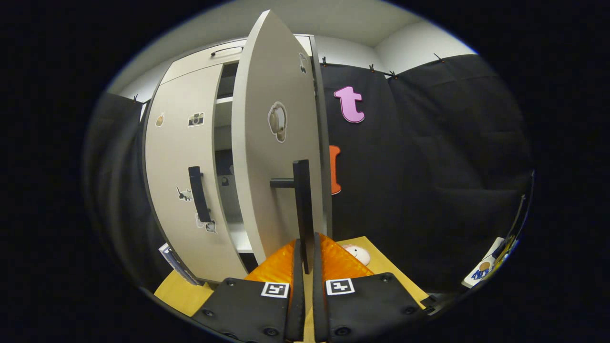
camera to the surface at x=389, y=116 distance pls around 339 millimetres
the camera and the surface at x=216, y=202 more than 59 millimetres apart? yes
quick q: the surface at x=371, y=76 farther from cam than the surface at x=297, y=279? yes
Who's closer to the camera, the surface at x=331, y=70 or the surface at x=358, y=251? the surface at x=358, y=251
Guess how far the surface at x=347, y=193 is from the lens. around 349 millimetres
Could you tell me how far apart the surface at x=216, y=202 and the surface at x=347, y=193 really are? around 289 millimetres
Distance from the surface at x=371, y=76 to the surface at x=389, y=116? around 148 millimetres
